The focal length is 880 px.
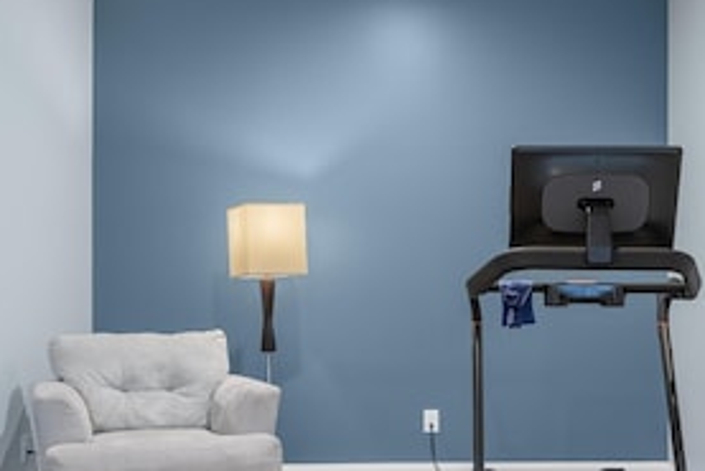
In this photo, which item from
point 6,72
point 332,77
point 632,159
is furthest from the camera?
point 332,77

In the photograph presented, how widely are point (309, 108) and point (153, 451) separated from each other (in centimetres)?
214

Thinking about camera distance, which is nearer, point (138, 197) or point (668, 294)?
point (668, 294)

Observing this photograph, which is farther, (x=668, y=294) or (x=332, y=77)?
(x=332, y=77)

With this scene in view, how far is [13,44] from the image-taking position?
421 centimetres

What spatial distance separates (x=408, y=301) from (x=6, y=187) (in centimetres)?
202

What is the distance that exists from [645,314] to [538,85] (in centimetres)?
140

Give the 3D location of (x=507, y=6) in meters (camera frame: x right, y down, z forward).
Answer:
(0.87, -1.26, 4.84)

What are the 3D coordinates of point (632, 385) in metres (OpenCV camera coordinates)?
(1.55, 0.83, 4.66)

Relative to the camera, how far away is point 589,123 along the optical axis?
187 inches

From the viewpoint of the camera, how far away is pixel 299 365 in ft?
15.9

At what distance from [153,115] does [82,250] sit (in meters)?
0.82

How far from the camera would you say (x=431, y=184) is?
483 cm

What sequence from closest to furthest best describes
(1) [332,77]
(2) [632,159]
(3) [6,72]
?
(2) [632,159] → (3) [6,72] → (1) [332,77]

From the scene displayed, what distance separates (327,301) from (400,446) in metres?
0.89

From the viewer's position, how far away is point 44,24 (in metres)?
4.50

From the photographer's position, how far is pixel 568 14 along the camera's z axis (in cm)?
481

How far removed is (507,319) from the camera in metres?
3.35

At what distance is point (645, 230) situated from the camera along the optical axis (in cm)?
298

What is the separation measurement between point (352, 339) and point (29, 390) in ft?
5.24

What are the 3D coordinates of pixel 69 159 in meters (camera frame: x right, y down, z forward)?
(-1.42, -0.38, 4.77)

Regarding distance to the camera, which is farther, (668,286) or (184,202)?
(184,202)

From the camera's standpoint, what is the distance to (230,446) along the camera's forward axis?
359cm
